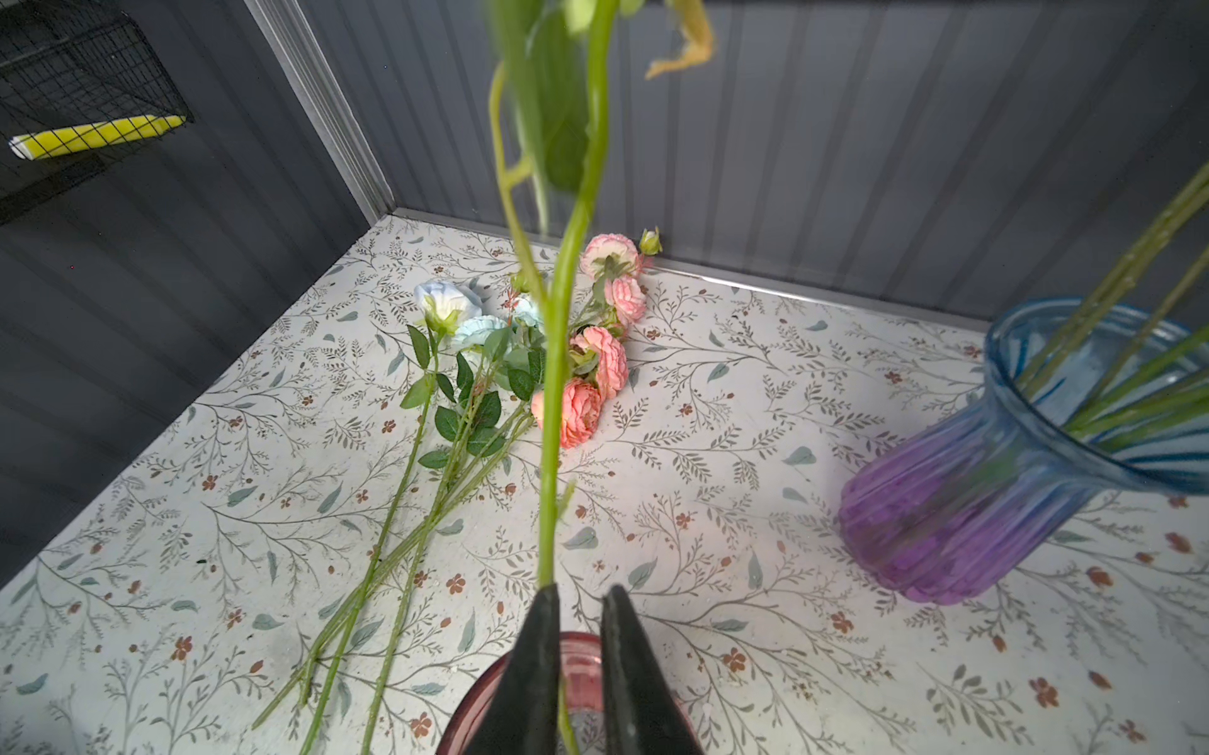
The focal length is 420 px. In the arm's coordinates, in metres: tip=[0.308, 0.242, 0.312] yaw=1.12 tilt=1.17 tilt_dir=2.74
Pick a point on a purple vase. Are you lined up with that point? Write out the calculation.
Purple vase: pixel (946, 512)
Spot straight below the gripper: (626, 705)
Offset right in the image ≈ 0.215 m
Offset up in the image ≈ 0.082 m
Image right, in the arm's axes = (cos(yaw), sin(yaw)) = (cos(1.12), sin(1.12)) = (0.436, 0.900)
Image up, in the arm's axes = (-sin(yaw), cos(yaw)) = (-0.900, 0.436)
Move = offset right · image right + offset up · image up = 0.215 · (0.436, 0.900) + 0.082 · (-0.900, 0.436) = (0.020, 0.229) m
New position = tip + move = (0.308, 0.242) + (0.020, 0.229) = (0.328, 0.471) m
Length of the move = √(0.020² + 0.229²) = 0.230 m
Lined up (within 0.02 m)? 0.230 ≥ 0.02, so no
